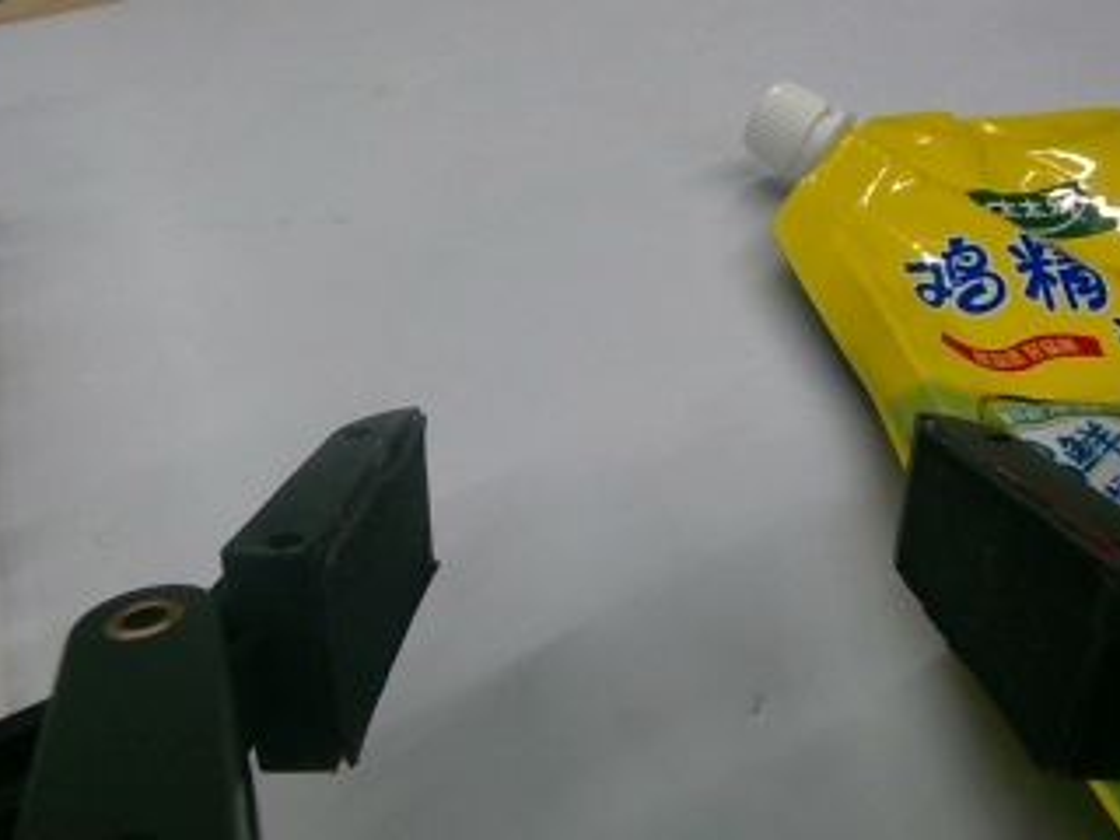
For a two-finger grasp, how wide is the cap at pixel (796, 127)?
About 0.8 in.
